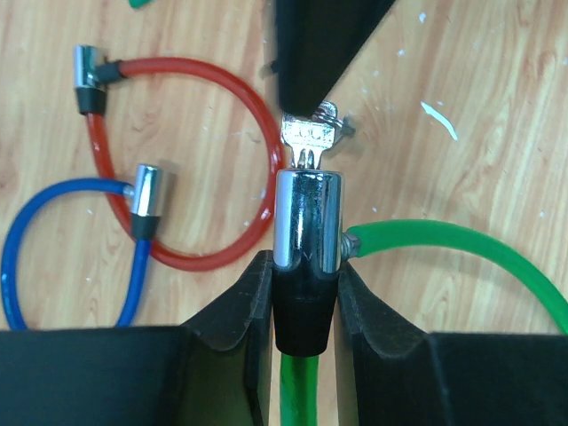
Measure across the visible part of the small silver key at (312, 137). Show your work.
Physical span ≈ 1.8 cm
Opposite edges: (288, 145), (341, 128)
Apparent span = √((341 - 288)² + (145 - 128)²) = 56 px
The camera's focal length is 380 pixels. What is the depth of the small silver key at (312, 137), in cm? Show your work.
Distance = focal length × physical span / apparent span = 380 × 1.8 / 56 = 12.2 cm
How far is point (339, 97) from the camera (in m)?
0.277
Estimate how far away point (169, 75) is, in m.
0.335
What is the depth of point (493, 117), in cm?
24.1
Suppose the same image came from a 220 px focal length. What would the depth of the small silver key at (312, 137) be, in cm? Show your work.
Distance = focal length × physical span / apparent span = 220 × 1.8 / 56 = 7.1 cm
